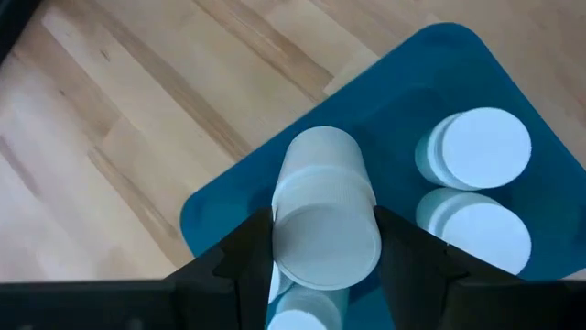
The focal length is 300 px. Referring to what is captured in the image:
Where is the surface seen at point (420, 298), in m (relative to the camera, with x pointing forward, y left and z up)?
(0.071, -0.030, -0.031)

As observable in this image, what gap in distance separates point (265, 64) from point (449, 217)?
0.553ft

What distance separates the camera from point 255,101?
0.760ft

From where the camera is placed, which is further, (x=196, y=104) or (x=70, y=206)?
(x=70, y=206)

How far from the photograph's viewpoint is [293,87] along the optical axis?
22.4 centimetres

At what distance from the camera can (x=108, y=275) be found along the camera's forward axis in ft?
0.882

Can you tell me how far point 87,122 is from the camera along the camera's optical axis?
27.4 centimetres

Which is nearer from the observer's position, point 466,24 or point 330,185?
point 330,185

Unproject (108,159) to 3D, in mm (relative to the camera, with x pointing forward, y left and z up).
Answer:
(268, 170, 9)

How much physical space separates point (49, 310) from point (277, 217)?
0.060m

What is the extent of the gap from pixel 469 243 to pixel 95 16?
343 mm

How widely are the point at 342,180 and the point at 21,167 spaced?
1.155 ft

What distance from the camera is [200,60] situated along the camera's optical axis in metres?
0.243

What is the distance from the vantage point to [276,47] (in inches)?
8.92

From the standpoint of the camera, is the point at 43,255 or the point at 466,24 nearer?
the point at 466,24

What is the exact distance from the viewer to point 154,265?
25.6cm

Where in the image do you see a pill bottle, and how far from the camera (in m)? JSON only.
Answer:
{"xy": [325, 218], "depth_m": 0.087}

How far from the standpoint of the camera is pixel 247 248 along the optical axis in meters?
0.072
